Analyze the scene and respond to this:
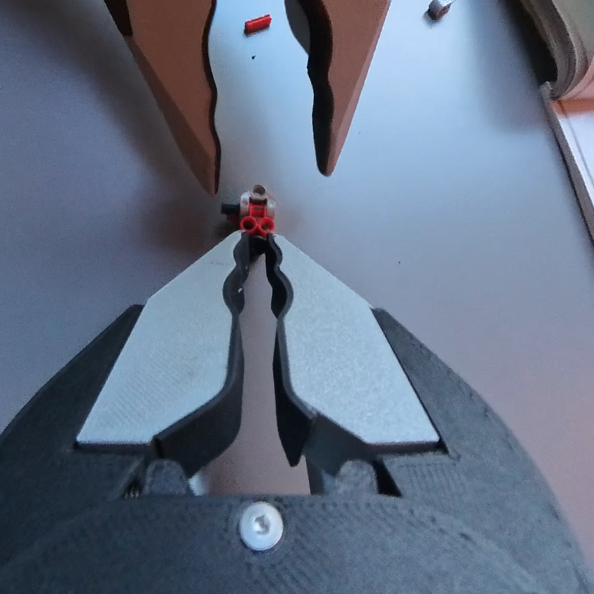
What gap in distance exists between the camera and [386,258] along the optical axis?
19.0 centimetres

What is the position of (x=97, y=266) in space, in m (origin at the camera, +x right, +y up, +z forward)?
(-0.089, 0.014, 0.154)

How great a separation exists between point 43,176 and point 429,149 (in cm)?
19.7

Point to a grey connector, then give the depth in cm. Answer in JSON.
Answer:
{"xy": [441, 4], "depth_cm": 21.4}

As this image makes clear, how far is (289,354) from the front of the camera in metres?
0.08

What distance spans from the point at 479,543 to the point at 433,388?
0.096ft

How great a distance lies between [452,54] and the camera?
221 millimetres

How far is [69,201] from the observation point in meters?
0.15

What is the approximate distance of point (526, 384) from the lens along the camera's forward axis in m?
0.20

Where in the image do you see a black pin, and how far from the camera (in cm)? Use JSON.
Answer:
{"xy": [231, 210], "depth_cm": 16.3}

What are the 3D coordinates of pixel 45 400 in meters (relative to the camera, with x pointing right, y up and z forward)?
(-0.049, -0.020, 0.068)

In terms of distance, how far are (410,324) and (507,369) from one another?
2.08 inches

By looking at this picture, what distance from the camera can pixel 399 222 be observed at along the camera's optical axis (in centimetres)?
19.5

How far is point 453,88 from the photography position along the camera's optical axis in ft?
0.71

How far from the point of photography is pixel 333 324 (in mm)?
92

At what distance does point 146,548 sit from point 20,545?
19 mm
